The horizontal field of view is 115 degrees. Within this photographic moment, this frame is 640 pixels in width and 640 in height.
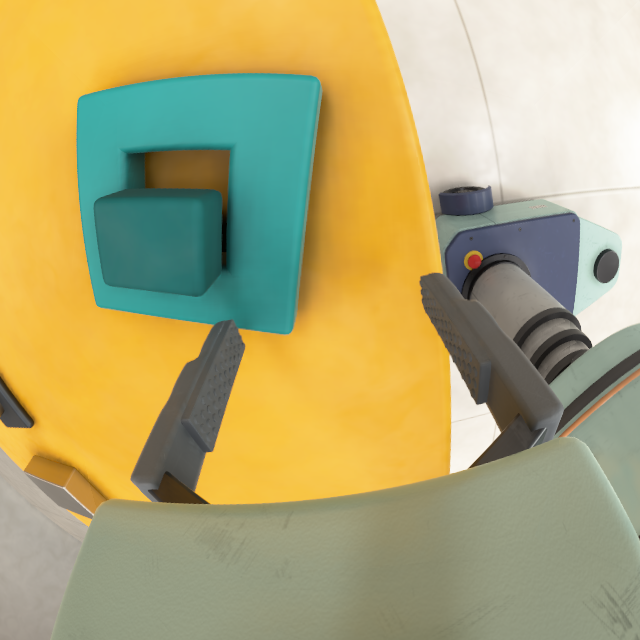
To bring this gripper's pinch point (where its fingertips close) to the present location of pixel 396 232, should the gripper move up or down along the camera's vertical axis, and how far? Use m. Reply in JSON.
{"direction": "up", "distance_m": 0.040}

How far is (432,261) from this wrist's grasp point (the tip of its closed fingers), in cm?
6.4

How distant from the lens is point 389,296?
166 mm

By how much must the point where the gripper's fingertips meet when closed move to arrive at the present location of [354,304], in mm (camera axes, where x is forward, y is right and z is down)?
(35, 15, -5)

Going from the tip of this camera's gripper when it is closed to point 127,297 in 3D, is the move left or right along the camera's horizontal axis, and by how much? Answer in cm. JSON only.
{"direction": "left", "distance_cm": 10.7}

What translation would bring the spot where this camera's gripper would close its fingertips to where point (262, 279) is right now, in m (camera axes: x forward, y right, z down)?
(0.006, -0.029, -0.015)

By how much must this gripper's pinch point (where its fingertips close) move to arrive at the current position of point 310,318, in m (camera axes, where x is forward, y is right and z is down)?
(0.041, -0.009, 0.002)

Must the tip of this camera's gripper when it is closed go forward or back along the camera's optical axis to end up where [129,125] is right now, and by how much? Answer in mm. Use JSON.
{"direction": "back", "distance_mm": 30}

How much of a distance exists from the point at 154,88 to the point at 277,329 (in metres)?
0.127

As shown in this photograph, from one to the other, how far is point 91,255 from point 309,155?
12.4 cm

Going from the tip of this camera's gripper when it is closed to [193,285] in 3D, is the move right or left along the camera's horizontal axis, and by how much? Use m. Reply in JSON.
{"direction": "left", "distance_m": 0.052}

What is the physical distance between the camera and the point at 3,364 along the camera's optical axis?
227 mm

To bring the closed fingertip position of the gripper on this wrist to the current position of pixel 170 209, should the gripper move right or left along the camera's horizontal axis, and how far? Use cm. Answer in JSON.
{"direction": "left", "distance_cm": 5.7}

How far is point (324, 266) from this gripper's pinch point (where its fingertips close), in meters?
0.035

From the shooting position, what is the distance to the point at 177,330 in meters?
0.185

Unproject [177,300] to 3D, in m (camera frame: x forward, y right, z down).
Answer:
(0.149, -0.072, -0.010)

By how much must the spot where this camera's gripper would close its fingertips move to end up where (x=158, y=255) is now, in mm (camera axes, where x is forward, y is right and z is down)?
(-26, -65, -22)

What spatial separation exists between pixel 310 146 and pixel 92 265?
12.9 centimetres

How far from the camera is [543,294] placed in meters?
0.497

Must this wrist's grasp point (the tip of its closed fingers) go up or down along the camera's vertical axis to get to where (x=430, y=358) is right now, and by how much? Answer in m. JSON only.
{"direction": "down", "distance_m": 0.026}
